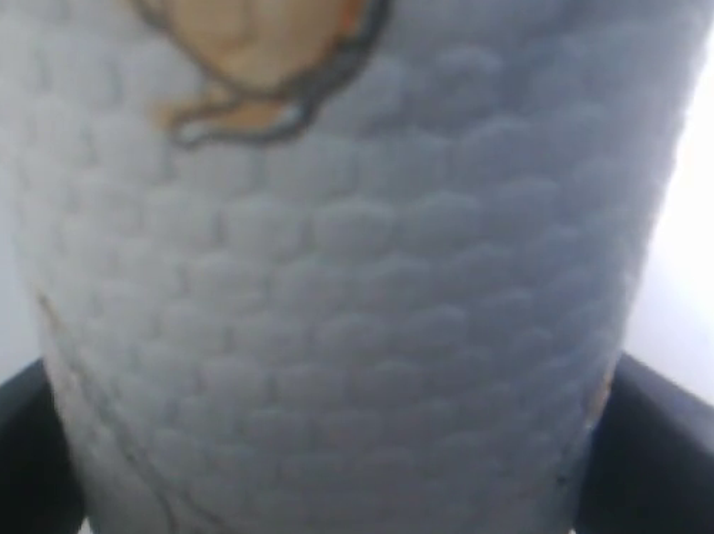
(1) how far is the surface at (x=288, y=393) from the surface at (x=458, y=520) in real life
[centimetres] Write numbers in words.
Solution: Two centimetres
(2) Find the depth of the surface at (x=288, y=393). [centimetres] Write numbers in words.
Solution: Seven centimetres
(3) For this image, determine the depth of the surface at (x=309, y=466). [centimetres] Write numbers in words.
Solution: Seven centimetres
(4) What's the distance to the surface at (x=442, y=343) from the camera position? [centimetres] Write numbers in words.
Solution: Six centimetres
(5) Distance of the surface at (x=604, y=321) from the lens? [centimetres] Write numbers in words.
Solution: Seven centimetres
